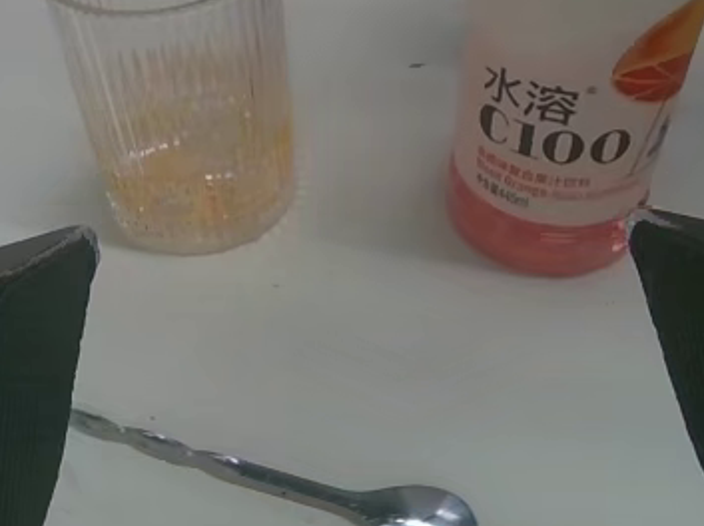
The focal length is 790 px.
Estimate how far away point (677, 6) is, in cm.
18.4
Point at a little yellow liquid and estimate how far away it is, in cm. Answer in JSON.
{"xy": [188, 176], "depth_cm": 24.5}
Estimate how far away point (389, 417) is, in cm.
22.6
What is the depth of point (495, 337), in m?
0.242
